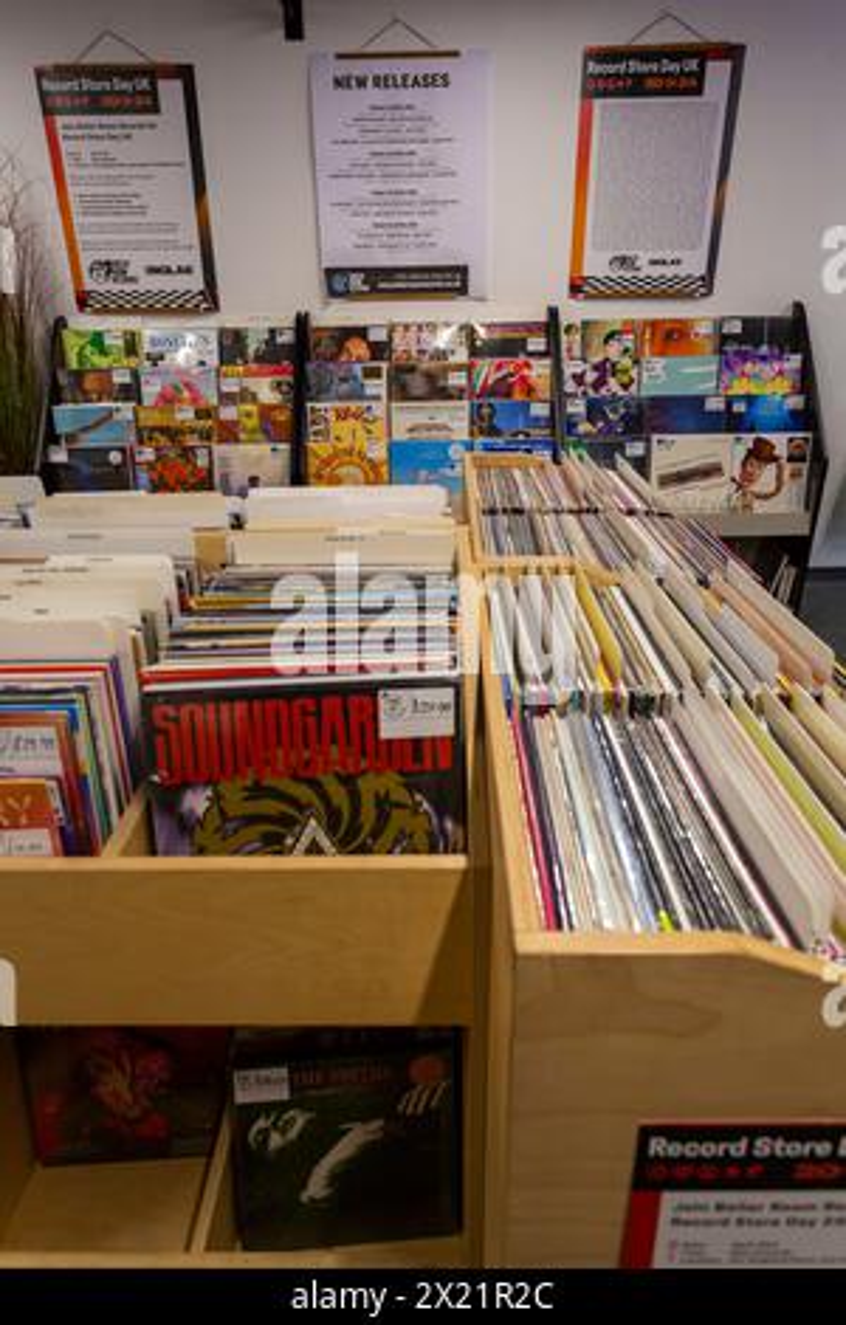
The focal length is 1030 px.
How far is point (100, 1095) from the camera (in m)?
2.018
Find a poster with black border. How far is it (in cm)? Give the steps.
Location: (652, 170)
Edges: (633, 297), (672, 46)
Size in the image = sqrt((672 - 633)^2 + (297 - 46)^2) = 254 px
Real size ≈ 96.2 cm
Distance = focal length * real size / size in the image = 1030 * 96.2 / 254 = 390.1 cm
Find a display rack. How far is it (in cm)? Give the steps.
Location: (768, 525)
Edges: (791, 305), (796, 610)
Size in the image = sqrt((796 - 791)^2 + (610 - 305)^2) = 305 px
Real size ≈ 123.1 cm
Distance = focal length * real size / size in the image = 1030 * 123.1 / 305 = 415.7 cm
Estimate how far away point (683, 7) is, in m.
3.698
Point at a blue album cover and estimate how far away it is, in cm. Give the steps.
Location: (765, 413)
Edges: (728, 413), (805, 413)
Size in the image = 805 - 728 = 77 px
Real size ≈ 30.1 cm
Distance = focal length * real size / size in the image = 1030 * 30.1 / 77 = 402.6 cm
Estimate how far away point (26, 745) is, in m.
1.677
